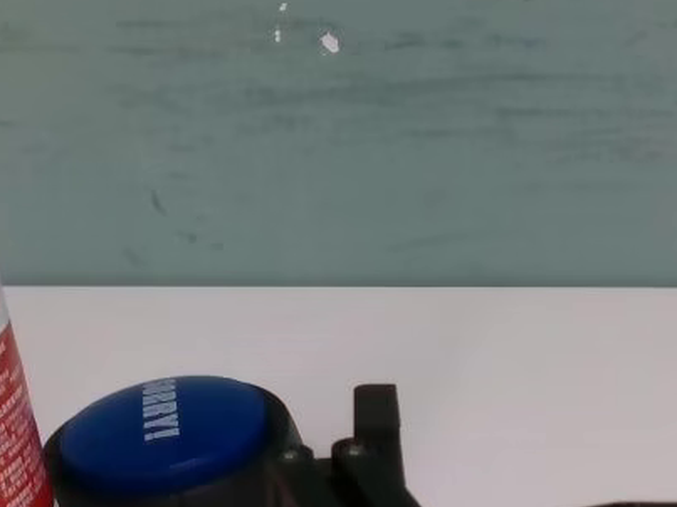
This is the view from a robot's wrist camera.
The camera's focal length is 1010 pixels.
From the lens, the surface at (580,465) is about 33.9 cm away.
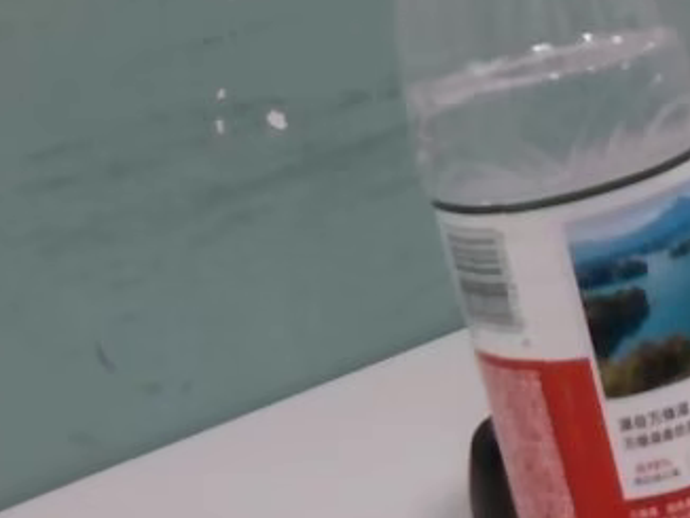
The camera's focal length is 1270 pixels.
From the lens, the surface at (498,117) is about 27.4 cm away.
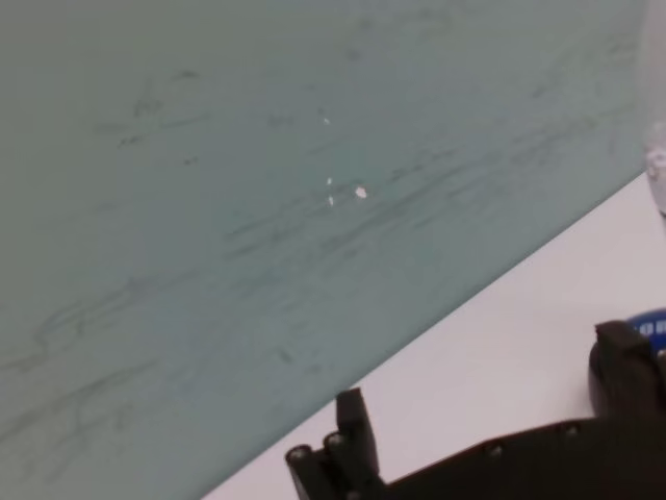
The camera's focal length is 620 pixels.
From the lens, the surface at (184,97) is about 39.0 cm away.
